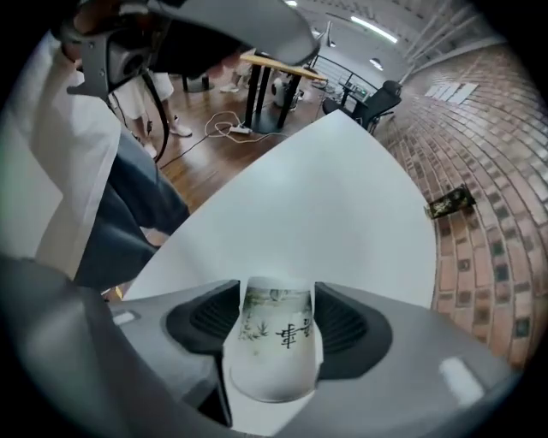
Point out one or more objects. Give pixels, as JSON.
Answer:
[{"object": "white cup", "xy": [276, 341]}]

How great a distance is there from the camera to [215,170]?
110.0cm

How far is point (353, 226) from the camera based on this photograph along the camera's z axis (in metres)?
0.198

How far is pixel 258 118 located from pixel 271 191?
1700 mm

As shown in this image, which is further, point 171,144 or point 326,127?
point 171,144

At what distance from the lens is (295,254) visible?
16.0 cm

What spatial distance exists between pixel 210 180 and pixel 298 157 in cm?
107.2

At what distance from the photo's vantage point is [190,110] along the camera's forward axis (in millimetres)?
1253

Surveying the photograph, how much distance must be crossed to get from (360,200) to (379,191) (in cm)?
9.4

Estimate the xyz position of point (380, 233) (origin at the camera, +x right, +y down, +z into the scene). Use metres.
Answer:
(0.208, 0.031, 0.210)

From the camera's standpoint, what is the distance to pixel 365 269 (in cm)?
17.7

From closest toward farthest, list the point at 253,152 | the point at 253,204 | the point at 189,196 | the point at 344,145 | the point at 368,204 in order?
the point at 253,204
the point at 368,204
the point at 344,145
the point at 189,196
the point at 253,152

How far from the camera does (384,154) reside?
0.344 metres

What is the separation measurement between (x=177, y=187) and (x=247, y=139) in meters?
0.886

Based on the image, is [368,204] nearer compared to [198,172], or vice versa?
[368,204]

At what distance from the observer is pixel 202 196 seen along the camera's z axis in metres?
1.008

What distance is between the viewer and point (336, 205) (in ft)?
0.664

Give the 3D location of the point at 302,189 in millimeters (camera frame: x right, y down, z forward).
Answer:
(44, -46, 197)
